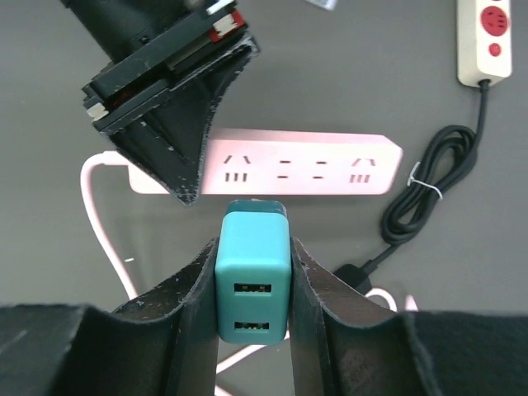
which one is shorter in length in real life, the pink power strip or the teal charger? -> teal charger
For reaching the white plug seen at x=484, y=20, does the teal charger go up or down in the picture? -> up
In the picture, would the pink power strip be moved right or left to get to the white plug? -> right
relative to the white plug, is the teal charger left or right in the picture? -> left
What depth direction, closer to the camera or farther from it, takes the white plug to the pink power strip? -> closer
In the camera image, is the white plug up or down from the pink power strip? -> up
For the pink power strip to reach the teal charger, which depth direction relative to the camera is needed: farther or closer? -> closer
